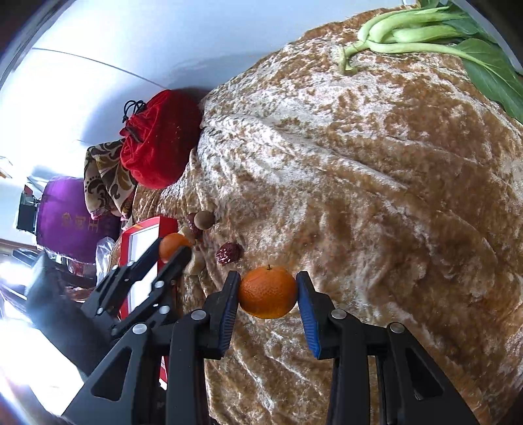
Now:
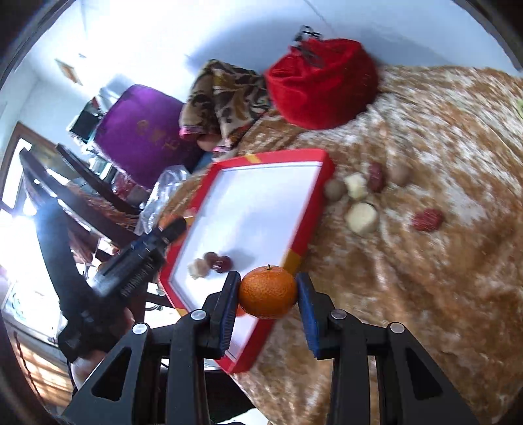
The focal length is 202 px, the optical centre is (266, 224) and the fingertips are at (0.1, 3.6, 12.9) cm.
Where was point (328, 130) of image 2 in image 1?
[173, 185]
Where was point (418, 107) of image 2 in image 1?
[221, 135]
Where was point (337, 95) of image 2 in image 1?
[159, 161]
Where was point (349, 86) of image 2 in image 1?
[164, 148]
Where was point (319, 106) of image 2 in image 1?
[153, 173]
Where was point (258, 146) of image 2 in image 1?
[142, 211]
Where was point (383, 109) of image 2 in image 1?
[200, 150]
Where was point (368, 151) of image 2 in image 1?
[189, 202]
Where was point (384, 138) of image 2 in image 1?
[196, 185]
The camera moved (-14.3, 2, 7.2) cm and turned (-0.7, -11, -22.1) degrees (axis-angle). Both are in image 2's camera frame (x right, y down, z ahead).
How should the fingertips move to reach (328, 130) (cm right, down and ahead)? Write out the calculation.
Same point in image 1: (173, 185)
Lens distortion: too large to triangulate
Estimated depth ≈ 24.8 cm
Right of the camera ≈ 8.5 cm
Down from the camera ≈ -12.9 cm
From the fingertips = (right, down, depth) - fingertips = (8.5, -12.9, 24.8) - (0.1, 3.6, 12.9) = (8.4, -16.5, 11.9) cm
Between the fingers? no
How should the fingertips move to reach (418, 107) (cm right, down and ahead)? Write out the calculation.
Same point in image 1: (221, 135)
Lens distortion: too large to triangulate
Estimated depth ≈ 15.3 cm
Right of the camera ≈ 17.6 cm
Down from the camera ≈ -13.6 cm
From the fingertips = (right, down, depth) - fingertips = (17.6, -13.6, 15.3) - (0.1, 3.6, 12.9) = (17.5, -17.2, 2.4) cm
Between the fingers? no
